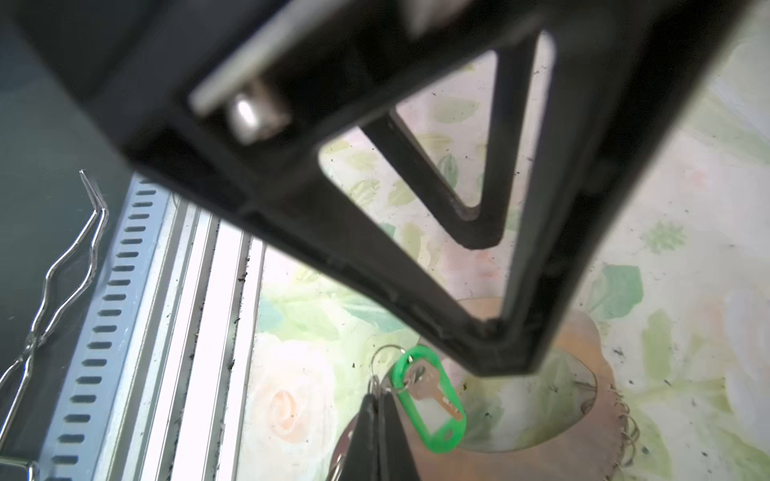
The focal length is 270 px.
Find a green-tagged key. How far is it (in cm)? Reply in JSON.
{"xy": [429, 398], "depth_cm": 11.4}
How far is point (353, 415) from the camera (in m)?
0.17
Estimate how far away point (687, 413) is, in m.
0.17
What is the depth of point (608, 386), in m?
0.17
